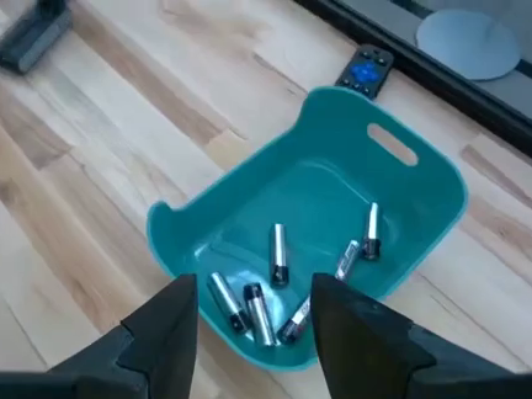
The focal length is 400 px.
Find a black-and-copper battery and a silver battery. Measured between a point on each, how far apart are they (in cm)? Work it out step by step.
Black-and-copper battery: pixel (222, 291), depth ≈ 31.7 cm
Silver battery: pixel (352, 250), depth ≈ 32.9 cm
Offset across the image ≈ 11.3 cm
Depth offset = 32.9 - 31.7 = 1.2 cm
Distance = √(offset across the image² + depth offset²) = √(11.3² + 1.2²) = 11.4 cm
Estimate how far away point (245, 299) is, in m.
0.318
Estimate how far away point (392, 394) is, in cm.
6.3
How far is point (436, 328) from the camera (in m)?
0.311
